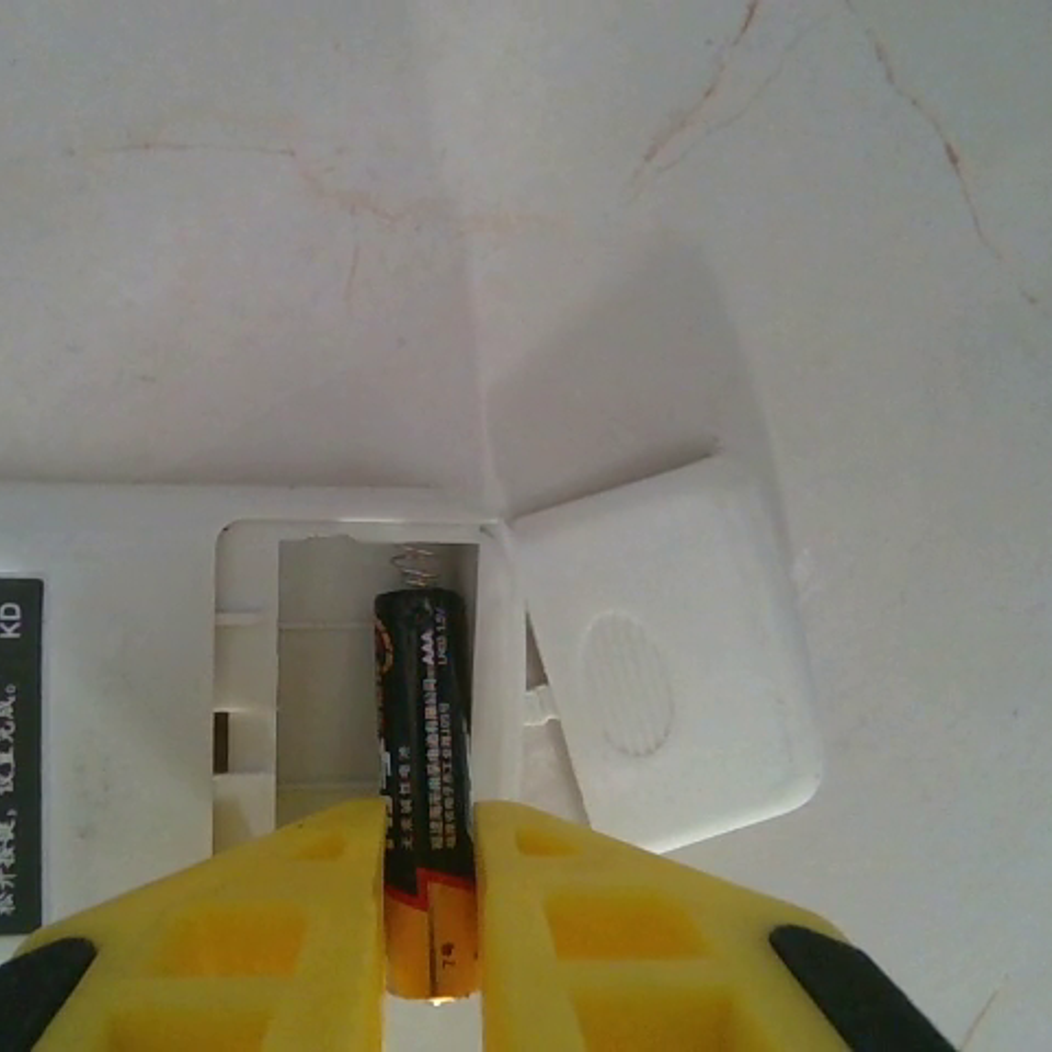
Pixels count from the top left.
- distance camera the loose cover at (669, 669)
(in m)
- Its depth is about 0.110 m.
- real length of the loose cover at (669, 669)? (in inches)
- My estimate is 1.9 in.
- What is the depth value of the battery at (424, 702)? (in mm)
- I'd estimate 93 mm.
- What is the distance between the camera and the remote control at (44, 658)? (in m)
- Approximately 0.086 m.
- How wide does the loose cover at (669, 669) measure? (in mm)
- I'd say 34 mm.
